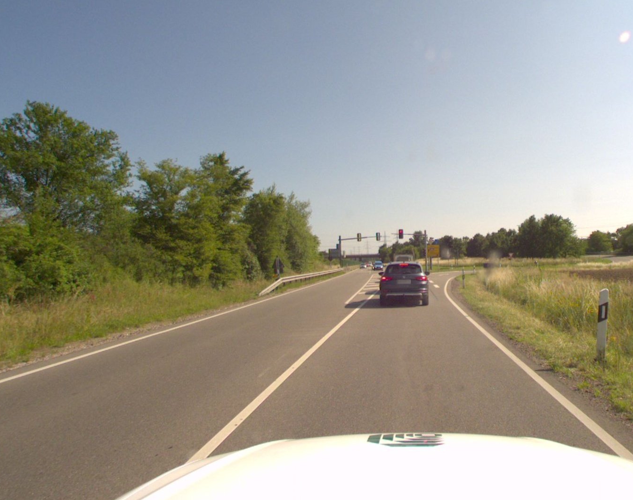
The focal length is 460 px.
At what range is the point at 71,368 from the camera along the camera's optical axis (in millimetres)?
7705

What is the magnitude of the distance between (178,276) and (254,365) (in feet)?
50.1

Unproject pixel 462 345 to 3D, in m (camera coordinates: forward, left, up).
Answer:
(7.96, -2.69, -1.73)

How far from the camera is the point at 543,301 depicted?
45.3 feet

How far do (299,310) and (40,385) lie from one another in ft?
30.4

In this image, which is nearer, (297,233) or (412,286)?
(412,286)

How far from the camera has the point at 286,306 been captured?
1700 centimetres

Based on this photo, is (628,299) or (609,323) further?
(628,299)

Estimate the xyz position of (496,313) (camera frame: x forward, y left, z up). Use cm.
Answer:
(1244, -524, -181)

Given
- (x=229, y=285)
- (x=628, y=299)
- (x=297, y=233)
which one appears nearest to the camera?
(x=628, y=299)

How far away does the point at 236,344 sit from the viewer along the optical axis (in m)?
9.09

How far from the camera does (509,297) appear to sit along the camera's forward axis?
1874cm

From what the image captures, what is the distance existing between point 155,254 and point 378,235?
5959 centimetres

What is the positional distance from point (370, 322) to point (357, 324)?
425 mm

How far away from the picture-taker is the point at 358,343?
8710mm

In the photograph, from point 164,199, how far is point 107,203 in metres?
3.83

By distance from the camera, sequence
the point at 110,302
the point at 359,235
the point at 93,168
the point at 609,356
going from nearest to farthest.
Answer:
the point at 609,356
the point at 110,302
the point at 93,168
the point at 359,235

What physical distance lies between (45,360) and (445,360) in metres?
6.58

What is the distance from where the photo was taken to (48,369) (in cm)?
768

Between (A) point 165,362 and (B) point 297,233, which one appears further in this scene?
(B) point 297,233

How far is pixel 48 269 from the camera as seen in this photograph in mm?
13099

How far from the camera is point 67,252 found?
14663 mm

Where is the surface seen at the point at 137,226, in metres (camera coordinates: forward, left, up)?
(22.59, 7.78, 1.04)
